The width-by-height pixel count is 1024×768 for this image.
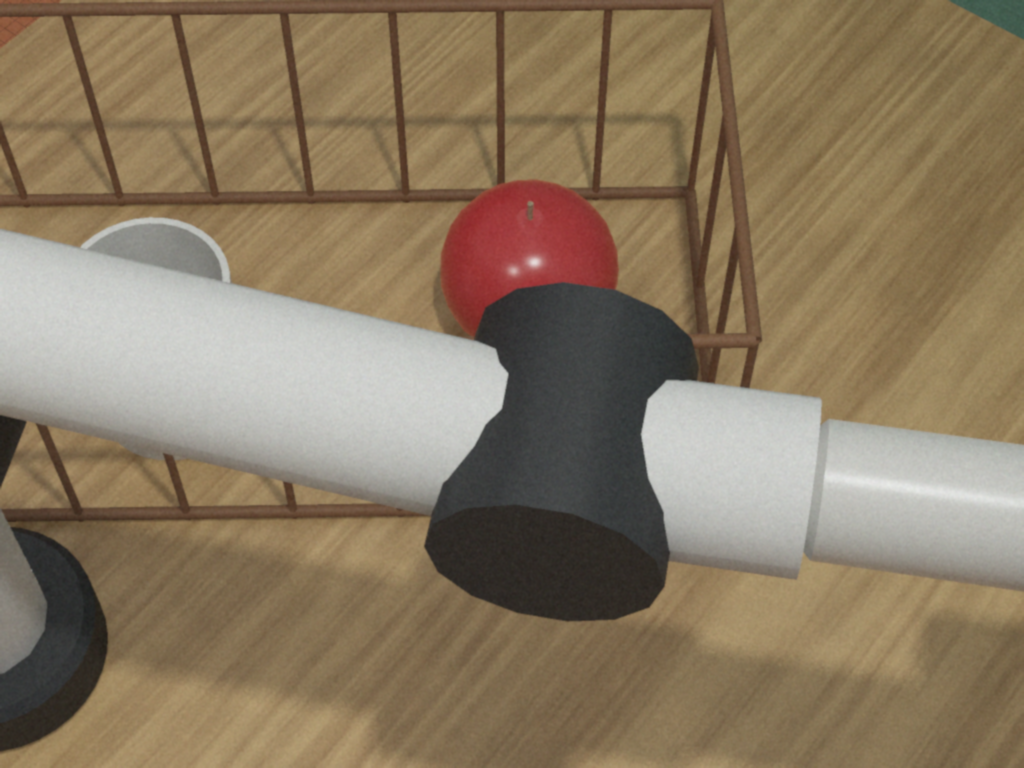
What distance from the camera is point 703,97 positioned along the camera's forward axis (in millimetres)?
805

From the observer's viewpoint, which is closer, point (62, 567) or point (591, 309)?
point (591, 309)

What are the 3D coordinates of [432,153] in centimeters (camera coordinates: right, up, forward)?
(-4.0, 11.6, 88.3)

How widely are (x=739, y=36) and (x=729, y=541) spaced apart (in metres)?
0.504

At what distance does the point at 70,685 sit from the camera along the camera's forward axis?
0.701m

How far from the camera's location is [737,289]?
83.9 cm

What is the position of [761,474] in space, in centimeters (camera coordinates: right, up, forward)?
(6.8, -2.5, 47.5)

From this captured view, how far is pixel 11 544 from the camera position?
658 mm

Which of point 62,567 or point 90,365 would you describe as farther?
point 62,567

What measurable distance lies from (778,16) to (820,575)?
33.1 cm

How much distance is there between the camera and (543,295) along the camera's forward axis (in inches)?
19.70

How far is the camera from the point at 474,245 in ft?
2.518

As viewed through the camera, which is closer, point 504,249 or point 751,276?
point 751,276

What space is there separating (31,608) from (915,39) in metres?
0.540

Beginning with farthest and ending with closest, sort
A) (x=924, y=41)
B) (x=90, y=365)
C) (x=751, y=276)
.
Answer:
(x=924, y=41)
(x=751, y=276)
(x=90, y=365)

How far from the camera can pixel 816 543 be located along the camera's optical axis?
1.586 feet

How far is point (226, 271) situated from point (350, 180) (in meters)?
0.152

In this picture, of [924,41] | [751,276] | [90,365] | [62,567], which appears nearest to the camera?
[90,365]

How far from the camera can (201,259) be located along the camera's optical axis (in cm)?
76.4

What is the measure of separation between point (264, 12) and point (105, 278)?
0.295 m

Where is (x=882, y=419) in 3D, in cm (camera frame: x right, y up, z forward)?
(16.9, -1.6, 80.0)

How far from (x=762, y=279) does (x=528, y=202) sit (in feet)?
0.471

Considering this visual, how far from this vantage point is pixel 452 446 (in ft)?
1.580
